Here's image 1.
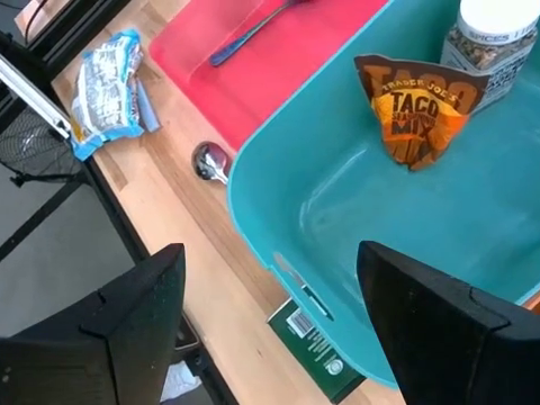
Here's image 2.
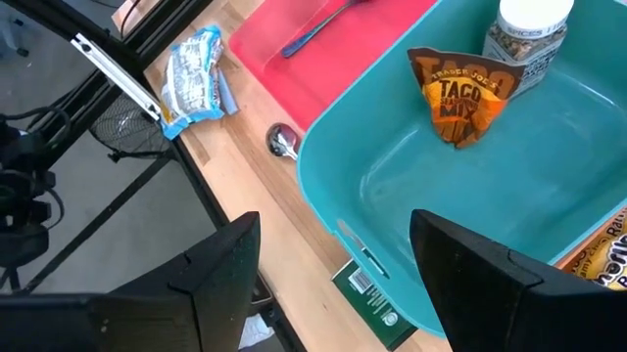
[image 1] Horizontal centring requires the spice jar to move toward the left.
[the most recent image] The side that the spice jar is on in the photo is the right.
